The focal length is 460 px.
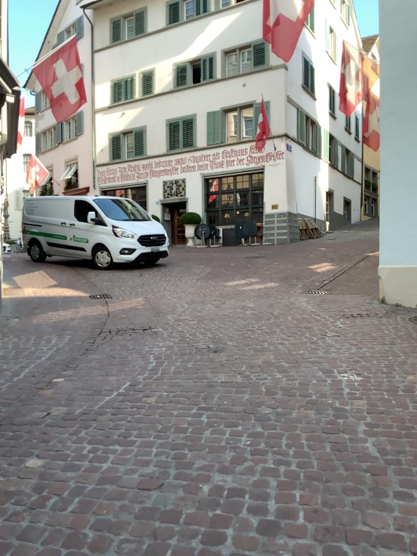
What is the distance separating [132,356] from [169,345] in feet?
1.44

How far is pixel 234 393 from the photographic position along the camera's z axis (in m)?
3.30

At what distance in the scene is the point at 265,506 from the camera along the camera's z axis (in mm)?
2012

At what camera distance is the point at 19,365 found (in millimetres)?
4148

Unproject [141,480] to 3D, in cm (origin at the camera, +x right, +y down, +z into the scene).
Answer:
(-34, 101, 227)

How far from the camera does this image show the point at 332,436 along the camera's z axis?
8.48 feet

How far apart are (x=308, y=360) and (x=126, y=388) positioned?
5.08 ft

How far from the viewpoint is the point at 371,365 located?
3734mm

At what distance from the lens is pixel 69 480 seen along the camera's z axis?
7.59 ft

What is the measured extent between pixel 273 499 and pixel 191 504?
1.22 feet

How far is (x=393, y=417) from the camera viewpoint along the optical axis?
9.18 ft

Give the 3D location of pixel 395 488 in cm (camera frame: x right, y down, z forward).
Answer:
(85, 97, 208)

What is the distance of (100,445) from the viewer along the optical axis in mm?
2654

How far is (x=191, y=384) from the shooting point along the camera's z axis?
3516mm

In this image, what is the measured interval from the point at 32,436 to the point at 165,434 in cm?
83

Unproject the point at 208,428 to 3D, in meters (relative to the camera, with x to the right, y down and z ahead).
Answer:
(-0.01, 0.92, 2.78)
